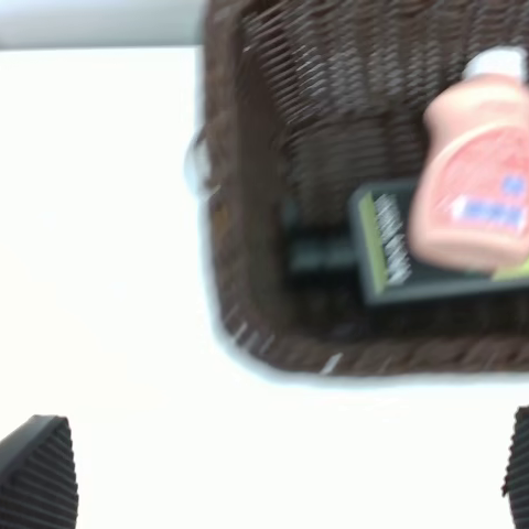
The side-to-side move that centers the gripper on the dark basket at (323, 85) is 0.03 metres to the right.
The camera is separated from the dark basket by 0.40 metres.
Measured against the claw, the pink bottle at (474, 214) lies right.
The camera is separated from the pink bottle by 0.32 metres.
